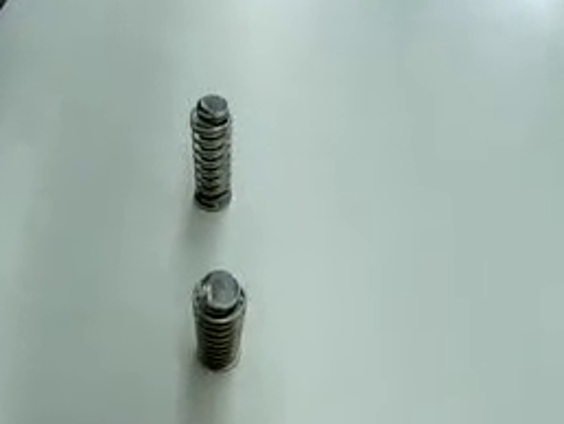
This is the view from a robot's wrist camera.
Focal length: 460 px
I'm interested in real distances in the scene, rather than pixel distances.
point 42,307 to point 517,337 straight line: 218mm
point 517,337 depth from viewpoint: 198mm
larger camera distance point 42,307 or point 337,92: point 337,92
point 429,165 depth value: 249mm
